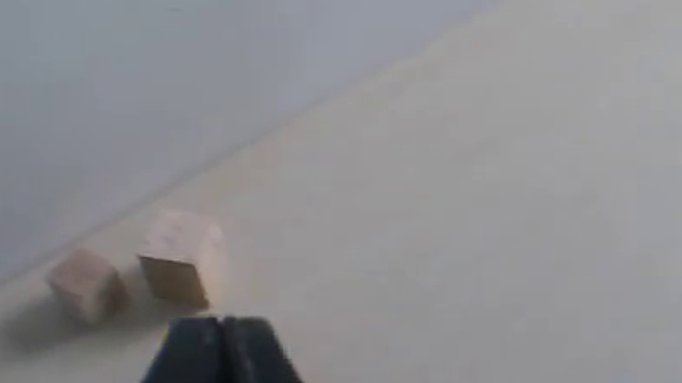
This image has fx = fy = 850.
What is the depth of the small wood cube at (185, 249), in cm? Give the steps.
Real size ≈ 6.9 cm
Edge pixels: (172, 300), (194, 215)
Size in pixels = √((194 - 172)² + (300 - 215)²) = 88 px
Distance from the camera = focal length · real size / size in pixels = 850 · 6.9 / 88 = 66.6 cm
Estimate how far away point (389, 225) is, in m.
0.693
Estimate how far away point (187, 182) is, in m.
0.777
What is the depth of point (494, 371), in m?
0.575
